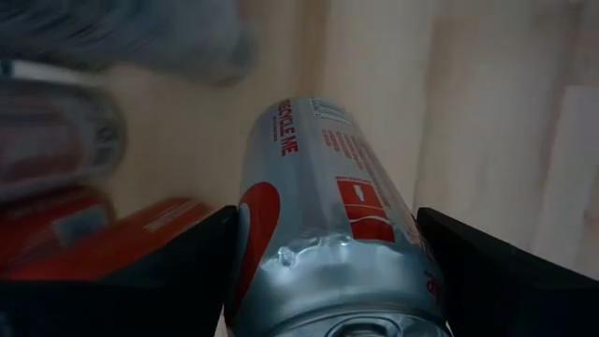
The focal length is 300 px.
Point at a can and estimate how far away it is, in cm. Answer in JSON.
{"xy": [61, 123], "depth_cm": 15.0}
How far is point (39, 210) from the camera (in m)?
0.168
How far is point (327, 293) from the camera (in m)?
0.065
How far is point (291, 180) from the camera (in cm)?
8.6
